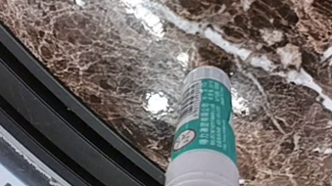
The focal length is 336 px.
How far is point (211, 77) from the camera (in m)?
0.151
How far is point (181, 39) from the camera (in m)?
0.157
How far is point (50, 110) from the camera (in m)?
0.175
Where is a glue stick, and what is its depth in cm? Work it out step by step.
Location: (203, 152)
Endpoints: (168, 159), (236, 159)
Apparent size = 236 - 168 = 68 px
Actual size ≈ 2.2 cm
Depth = focal length * actual size / apparent size = 336 * 2.2 / 68 = 10.9 cm
